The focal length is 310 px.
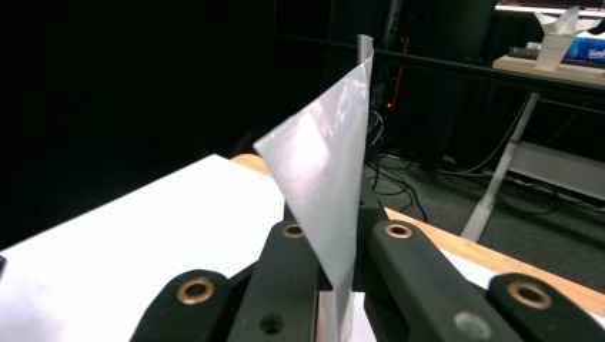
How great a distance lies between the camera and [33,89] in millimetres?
681

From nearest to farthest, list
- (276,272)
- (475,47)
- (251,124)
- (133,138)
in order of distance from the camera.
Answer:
(276,272), (133,138), (475,47), (251,124)

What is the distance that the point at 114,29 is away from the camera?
2.646ft

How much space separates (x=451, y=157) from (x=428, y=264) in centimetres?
204.0

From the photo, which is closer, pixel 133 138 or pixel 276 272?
pixel 276 272

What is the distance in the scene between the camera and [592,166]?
1226 millimetres

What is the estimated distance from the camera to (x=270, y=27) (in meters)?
1.294

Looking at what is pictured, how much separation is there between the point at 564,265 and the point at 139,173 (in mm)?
1652

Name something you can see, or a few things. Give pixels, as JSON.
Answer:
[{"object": "pouch", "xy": [328, 171]}]

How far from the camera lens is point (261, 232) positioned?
385 mm

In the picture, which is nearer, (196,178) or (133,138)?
(196,178)

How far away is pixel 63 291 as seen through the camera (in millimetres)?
301

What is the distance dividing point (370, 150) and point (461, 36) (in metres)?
0.767

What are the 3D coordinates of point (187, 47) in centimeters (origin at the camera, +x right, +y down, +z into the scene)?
(-37.6, -40.5, 101.6)

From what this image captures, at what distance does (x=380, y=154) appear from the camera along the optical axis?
6.370ft

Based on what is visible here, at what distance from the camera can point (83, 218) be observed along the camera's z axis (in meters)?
0.393

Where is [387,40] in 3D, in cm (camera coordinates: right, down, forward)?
(48.3, -73.7, 174.8)

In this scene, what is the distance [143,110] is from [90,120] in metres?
0.160
